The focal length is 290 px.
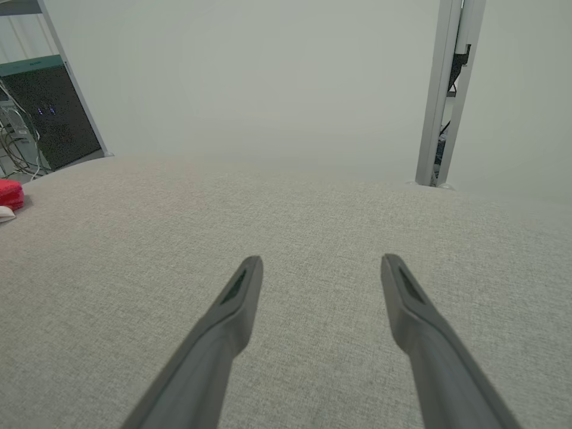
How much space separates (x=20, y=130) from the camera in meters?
1.459

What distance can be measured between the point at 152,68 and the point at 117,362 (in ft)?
2.593

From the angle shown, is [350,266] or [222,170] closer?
[350,266]

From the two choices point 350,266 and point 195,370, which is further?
point 350,266

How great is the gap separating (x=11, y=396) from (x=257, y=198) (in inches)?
9.99

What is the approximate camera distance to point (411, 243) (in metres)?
0.247

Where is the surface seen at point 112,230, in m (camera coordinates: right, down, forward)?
(-0.178, 0.017, 0.321)

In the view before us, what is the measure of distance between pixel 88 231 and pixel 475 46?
63.2 centimetres

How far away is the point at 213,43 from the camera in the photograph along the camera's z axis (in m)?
0.687

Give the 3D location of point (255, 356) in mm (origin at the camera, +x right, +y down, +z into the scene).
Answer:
(-18, 86, 174)

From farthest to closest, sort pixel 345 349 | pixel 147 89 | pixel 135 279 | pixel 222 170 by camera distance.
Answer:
1. pixel 147 89
2. pixel 222 170
3. pixel 135 279
4. pixel 345 349

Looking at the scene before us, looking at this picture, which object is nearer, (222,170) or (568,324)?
(568,324)

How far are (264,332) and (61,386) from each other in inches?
4.90

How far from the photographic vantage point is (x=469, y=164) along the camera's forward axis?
582 millimetres

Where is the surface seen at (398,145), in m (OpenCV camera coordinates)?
(0.241, -0.150, 0.621)

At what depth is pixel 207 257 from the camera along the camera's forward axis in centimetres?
25.9

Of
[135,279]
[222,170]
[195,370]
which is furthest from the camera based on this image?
[222,170]

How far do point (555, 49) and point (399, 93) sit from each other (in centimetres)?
25.2

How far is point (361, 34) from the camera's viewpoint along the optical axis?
0.551m

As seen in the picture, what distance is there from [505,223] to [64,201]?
1.714 feet

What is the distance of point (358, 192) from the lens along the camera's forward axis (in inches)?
13.85

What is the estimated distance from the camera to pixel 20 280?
0.881ft

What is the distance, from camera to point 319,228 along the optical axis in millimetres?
281
